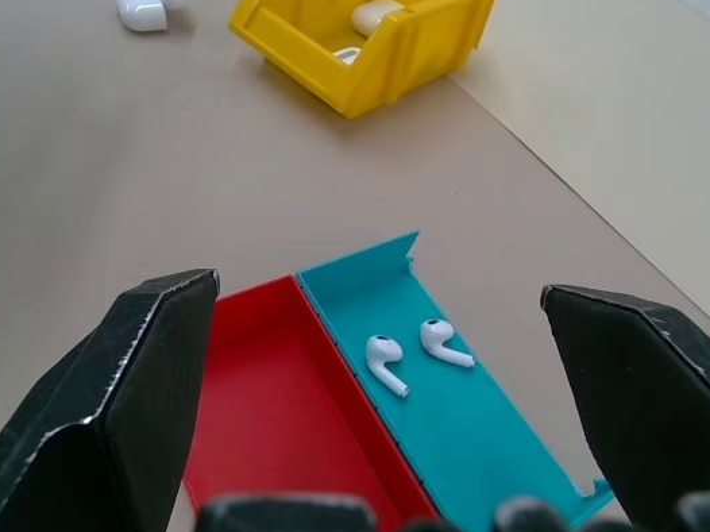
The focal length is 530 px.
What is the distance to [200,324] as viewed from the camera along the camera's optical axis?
0.090m

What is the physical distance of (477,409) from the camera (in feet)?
0.816

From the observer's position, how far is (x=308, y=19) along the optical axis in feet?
1.346

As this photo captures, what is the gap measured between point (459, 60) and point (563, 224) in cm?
16.7

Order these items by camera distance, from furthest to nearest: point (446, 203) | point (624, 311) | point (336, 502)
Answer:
1. point (446, 203)
2. point (624, 311)
3. point (336, 502)

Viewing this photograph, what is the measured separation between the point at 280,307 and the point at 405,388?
6.9cm

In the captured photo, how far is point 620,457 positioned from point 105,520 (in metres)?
0.069

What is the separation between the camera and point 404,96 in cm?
41.3

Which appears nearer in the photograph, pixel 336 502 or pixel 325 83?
pixel 336 502

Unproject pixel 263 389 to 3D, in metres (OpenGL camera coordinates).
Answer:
(-0.041, -0.055, -0.238)

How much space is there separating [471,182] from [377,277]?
11.6 cm

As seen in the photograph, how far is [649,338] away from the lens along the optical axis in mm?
71

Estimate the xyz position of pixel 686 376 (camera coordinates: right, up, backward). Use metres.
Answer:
(0.040, -0.013, -0.065)

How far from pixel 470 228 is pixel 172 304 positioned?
0.887 feet

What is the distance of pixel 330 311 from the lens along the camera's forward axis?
270mm

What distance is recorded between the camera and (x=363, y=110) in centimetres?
36.7

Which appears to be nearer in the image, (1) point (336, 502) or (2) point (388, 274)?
(1) point (336, 502)

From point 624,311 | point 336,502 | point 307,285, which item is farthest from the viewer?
point 307,285

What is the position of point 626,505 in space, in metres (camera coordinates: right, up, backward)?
(0.039, -0.034, -0.076)

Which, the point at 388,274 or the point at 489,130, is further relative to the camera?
the point at 489,130

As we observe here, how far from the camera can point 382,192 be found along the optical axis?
1.102 ft

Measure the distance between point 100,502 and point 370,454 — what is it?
0.557ft

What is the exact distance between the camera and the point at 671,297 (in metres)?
0.316
